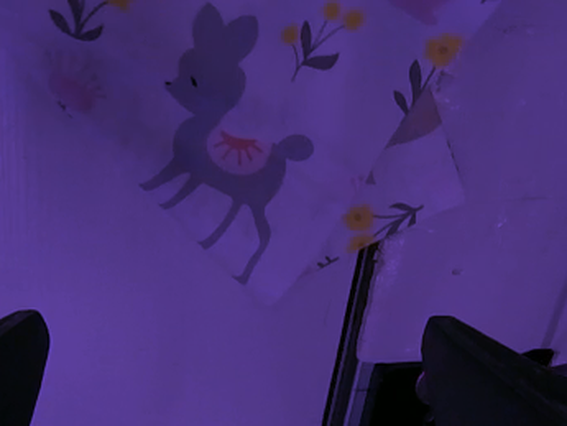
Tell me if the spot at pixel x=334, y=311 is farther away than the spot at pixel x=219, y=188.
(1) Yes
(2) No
(1) Yes

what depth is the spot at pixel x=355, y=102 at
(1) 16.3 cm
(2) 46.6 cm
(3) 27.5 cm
(3) 27.5 cm

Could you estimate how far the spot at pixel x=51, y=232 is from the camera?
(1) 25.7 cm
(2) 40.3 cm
(1) 25.7 cm

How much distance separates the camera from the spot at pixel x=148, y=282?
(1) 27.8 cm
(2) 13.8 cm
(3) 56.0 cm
(1) 27.8 cm

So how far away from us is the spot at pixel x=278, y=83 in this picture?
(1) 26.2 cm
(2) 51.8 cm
(1) 26.2 cm

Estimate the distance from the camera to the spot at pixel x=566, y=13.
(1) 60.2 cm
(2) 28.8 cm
(2) 28.8 cm

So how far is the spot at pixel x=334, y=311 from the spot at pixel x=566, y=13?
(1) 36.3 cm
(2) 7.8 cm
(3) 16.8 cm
(3) 16.8 cm

